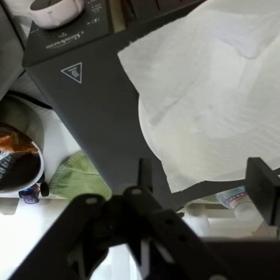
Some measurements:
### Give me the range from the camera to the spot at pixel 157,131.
Approximately 235 mm.

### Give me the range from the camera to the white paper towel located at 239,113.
Approximately 227 mm.

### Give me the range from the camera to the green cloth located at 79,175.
Approximately 560 mm.

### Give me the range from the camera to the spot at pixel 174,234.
Approximately 89 mm.

